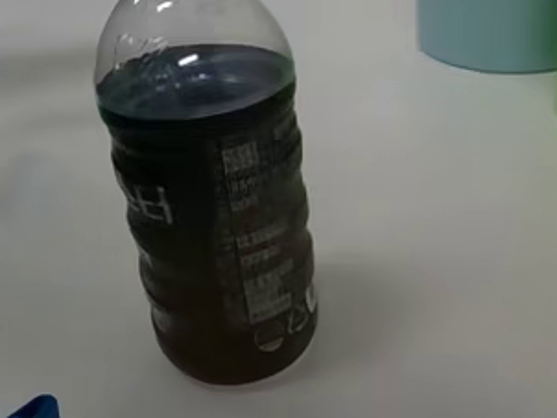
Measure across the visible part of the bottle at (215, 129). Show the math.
Actual size ≈ 6.1 cm
Endpoints: (113, 147), (293, 117)
Size in pixels = √((293 - 113)² + (147 - 117)²) = 182 px
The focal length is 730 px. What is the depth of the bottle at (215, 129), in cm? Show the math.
Distance from the camera = focal length · actual size / size in pixels = 730 · 6.1 / 182 = 24.5 cm
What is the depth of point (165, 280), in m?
0.263
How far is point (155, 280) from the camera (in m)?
0.267
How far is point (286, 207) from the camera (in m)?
0.258
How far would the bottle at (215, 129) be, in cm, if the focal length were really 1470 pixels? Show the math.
Distance from the camera = focal length · actual size / size in pixels = 1470 · 6.1 / 182 = 49.3 cm
